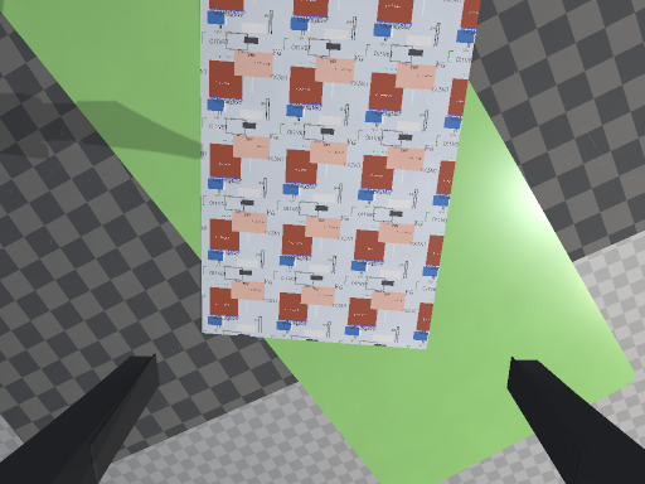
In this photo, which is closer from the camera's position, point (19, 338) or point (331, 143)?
point (331, 143)

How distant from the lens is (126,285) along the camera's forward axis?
0.395 meters

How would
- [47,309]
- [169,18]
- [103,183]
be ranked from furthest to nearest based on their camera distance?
[47,309] > [103,183] > [169,18]

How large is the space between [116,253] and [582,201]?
0.406 m

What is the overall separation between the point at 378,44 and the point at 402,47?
19mm

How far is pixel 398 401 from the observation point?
422 millimetres

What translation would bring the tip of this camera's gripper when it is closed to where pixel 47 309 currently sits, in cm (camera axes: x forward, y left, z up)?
(27.0, 25.9, -2.3)

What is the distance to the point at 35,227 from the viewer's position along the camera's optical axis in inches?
15.02

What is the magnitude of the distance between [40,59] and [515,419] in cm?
52.5

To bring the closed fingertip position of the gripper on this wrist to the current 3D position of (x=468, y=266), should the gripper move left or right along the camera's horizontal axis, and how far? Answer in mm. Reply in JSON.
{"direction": "right", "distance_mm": 125}

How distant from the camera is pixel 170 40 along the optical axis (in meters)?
0.336

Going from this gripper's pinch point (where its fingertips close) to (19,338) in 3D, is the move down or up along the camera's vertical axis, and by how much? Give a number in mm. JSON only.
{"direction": "down", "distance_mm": 52}

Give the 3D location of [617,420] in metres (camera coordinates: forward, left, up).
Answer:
(1.237, -0.841, -0.507)

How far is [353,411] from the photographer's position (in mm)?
427

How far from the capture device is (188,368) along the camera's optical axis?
41.8 cm

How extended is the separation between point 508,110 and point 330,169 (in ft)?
0.490

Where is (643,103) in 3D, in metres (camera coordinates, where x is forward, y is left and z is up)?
(0.344, -0.254, 0.109)

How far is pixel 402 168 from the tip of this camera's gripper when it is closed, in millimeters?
256

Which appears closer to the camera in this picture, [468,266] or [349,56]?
[349,56]

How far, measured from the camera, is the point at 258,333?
15.93 inches

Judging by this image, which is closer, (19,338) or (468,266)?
(468,266)

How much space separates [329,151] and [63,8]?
9.04 inches

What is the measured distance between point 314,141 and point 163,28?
14.4cm

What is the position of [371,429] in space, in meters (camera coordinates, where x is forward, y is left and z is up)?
(0.432, -0.048, -0.186)

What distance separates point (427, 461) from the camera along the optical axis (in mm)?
442

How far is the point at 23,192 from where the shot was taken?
37.3 cm

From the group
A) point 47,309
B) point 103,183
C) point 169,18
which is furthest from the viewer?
point 47,309
